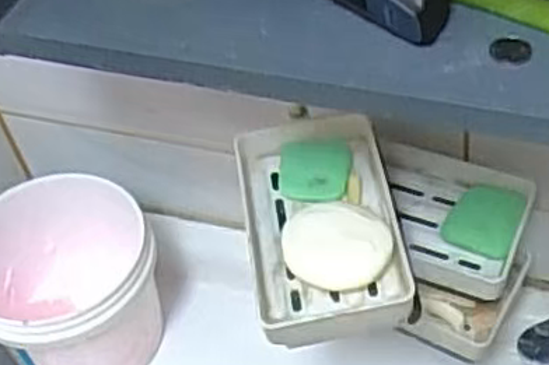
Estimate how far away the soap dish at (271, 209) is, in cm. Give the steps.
Edges: (296, 119), (343, 337)
Actual size ≈ 12.0 cm
Size in the image = √((343 - 296)² + (337 - 119)²) = 223 px
Focal length ≈ 900 px
Depth = focal length × actual size / size in the image = 900 × 12.0 / 223 = 48.4 cm
